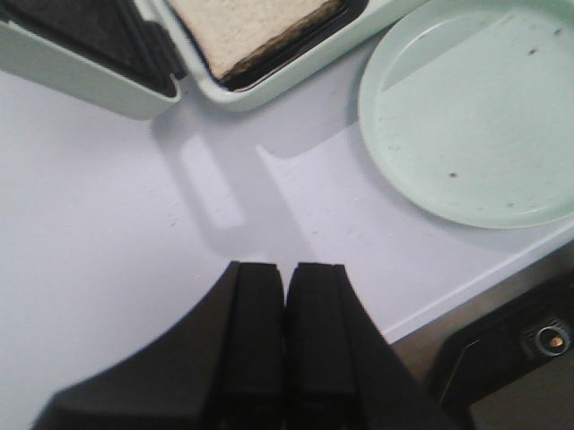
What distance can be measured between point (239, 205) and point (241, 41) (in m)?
0.13

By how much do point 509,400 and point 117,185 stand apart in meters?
0.76

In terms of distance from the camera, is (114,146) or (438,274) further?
(114,146)

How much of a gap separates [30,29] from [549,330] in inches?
37.21

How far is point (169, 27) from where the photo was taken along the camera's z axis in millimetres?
345

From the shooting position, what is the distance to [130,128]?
16.25 inches

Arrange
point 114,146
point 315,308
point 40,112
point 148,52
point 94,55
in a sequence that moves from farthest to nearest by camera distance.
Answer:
point 40,112 > point 114,146 > point 148,52 > point 94,55 > point 315,308

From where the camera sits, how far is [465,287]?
0.31m

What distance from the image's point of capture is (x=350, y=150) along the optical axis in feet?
1.16

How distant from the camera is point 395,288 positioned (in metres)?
0.33

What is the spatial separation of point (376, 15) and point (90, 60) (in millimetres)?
197

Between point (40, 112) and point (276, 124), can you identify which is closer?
point (276, 124)

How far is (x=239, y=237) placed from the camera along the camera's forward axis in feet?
1.19

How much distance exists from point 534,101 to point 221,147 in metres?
0.25

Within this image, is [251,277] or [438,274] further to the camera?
[438,274]

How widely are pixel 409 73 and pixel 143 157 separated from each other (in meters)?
0.24

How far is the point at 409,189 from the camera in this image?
0.32 meters

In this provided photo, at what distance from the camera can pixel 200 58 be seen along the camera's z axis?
1.103 ft

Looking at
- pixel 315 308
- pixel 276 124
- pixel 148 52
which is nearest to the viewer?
pixel 315 308

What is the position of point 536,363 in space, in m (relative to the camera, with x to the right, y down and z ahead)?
(0.465, 0.314, 0.828)

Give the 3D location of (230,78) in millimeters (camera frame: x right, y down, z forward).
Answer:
(-42, -87, 327)

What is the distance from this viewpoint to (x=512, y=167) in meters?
0.31

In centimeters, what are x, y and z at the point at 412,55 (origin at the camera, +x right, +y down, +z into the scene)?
(9.8, -11.1, 35.0)
